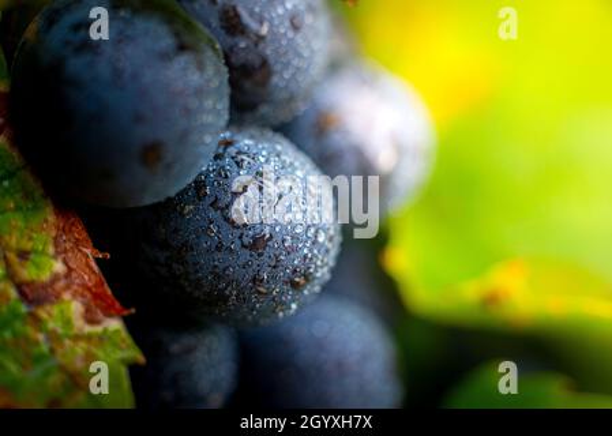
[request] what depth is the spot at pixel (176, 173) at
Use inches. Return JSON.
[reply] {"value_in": 2.9}
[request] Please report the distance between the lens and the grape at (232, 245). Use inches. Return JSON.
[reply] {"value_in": 3.1}
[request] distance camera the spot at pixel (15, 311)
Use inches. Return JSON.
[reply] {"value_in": 2.9}
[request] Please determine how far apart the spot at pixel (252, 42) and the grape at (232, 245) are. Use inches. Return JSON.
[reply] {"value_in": 0.6}
